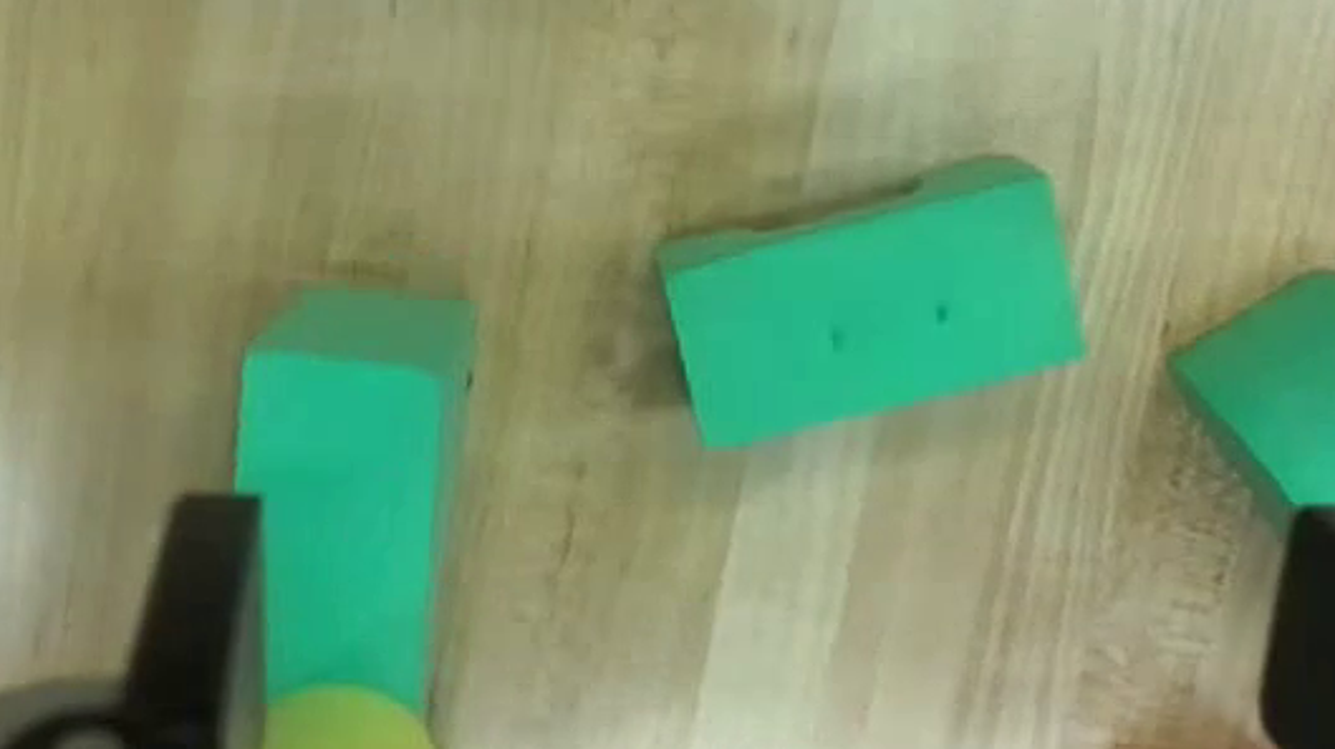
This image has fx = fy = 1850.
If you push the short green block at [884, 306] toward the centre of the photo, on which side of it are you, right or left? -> right
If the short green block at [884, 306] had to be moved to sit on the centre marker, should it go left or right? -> left
